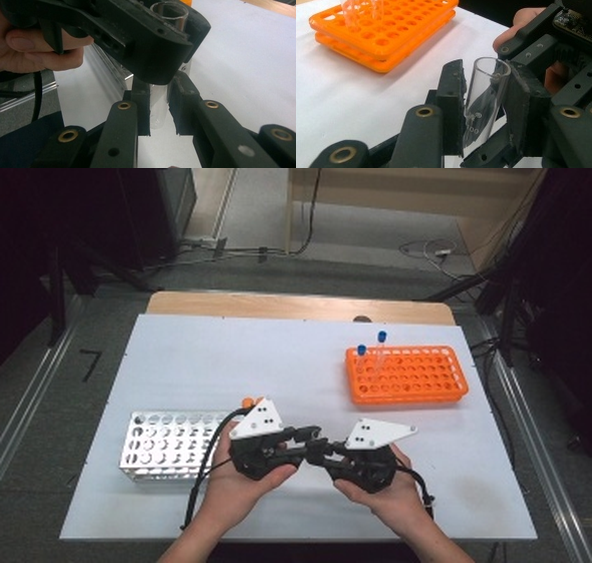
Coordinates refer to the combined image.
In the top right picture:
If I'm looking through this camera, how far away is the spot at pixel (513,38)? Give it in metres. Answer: 0.136 metres
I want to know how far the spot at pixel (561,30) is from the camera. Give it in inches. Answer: 4.9 inches
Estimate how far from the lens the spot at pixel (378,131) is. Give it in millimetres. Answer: 246 millimetres
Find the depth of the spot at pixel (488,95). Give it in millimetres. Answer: 87 millimetres
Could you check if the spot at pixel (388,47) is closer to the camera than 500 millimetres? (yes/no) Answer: yes
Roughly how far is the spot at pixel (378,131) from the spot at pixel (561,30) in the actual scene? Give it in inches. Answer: 8.1 inches
